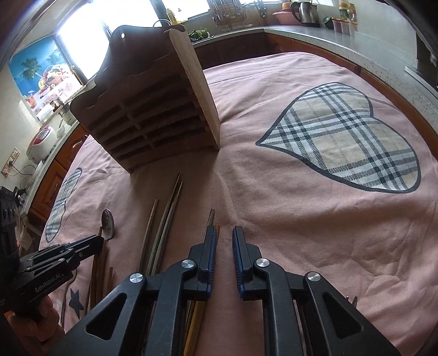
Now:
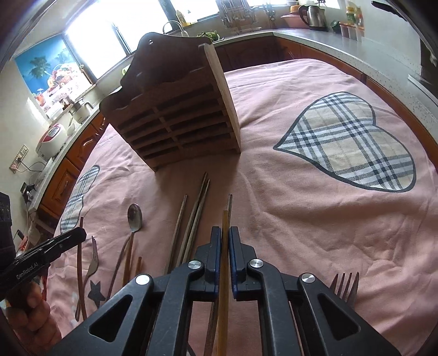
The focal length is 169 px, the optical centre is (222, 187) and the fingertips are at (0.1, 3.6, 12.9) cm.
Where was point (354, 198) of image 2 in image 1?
[352, 201]
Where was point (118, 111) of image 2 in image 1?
[88, 110]
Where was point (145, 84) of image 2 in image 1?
[112, 78]
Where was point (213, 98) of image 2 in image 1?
[182, 88]
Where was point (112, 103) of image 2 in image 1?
[83, 102]
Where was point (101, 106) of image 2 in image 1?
[72, 106]
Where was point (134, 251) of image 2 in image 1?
[106, 260]
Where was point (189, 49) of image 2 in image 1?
[158, 37]
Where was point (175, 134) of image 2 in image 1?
[145, 131]
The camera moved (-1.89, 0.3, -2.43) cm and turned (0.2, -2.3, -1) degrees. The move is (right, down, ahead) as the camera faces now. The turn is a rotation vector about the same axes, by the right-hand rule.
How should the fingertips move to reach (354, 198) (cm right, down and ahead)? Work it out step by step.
Match in image 1: (352, 201)
Lens distortion: too large to triangulate
Depth by eye ~ 12.1 cm
Right of the camera ~ 12.1 cm
Down from the camera ~ 1.0 cm
Offset = (right, down, depth) - fingertips = (12.1, 1.0, 12.1) - (0.1, 3.6, 12.9) = (12.0, -2.6, -0.8) cm
Is that point where the fingertips would close? no
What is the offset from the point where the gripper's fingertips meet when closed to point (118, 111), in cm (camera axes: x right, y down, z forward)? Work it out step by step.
Match in image 1: (88, 110)
Lens distortion: too large to triangulate
Depth by eye ~ 15.6 cm
Right of the camera ~ -12.2 cm
Down from the camera ~ -9.0 cm
Offset = (right, down, depth) - fingertips = (-12.2, -9.0, 15.6) - (0.1, 3.6, 12.9) = (-12.3, -12.6, 2.7) cm
Is that point where the fingertips would close? no
